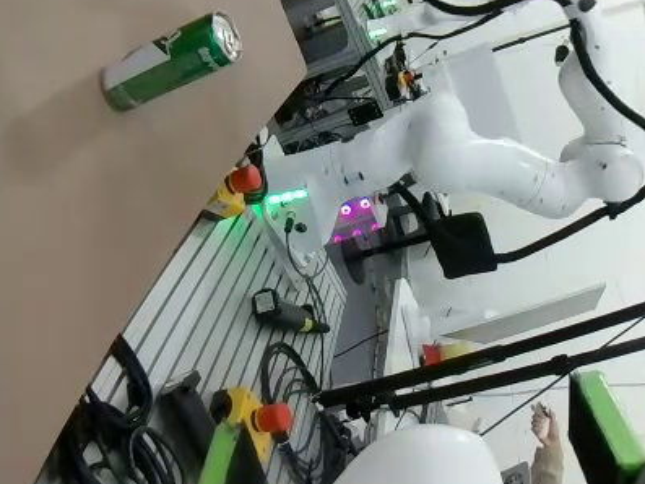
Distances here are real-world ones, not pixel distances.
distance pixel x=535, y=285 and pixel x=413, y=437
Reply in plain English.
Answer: That's roughly 373.7 cm.
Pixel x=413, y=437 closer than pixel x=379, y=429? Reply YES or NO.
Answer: YES.
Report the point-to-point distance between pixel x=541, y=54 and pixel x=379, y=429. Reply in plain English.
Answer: Somewhere around 407.6 cm.
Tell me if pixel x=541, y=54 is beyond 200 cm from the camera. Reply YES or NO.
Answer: YES.
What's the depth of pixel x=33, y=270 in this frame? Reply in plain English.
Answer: I'd say 39.4 cm.
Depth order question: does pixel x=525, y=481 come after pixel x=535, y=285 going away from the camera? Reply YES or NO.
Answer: NO.
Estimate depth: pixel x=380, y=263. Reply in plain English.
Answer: It's roughly 410.5 cm from the lens.
